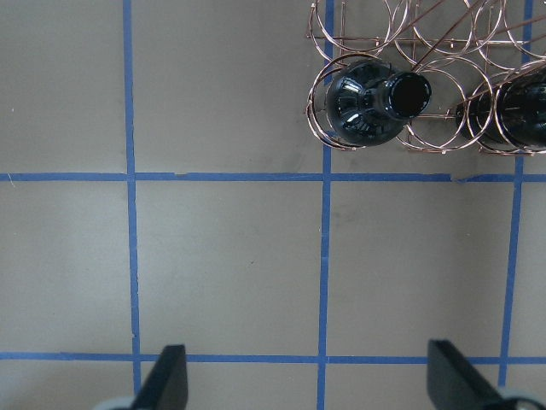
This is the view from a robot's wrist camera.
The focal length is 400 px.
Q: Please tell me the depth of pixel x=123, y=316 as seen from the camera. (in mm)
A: around 517 millimetres
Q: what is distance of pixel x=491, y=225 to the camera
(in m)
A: around 0.496 metres
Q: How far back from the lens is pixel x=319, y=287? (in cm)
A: around 50.8 centimetres
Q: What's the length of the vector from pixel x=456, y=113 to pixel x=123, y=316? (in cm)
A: around 48.9 centimetres
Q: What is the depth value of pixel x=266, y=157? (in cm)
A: around 49.0 centimetres
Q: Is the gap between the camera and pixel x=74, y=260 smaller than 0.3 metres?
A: no
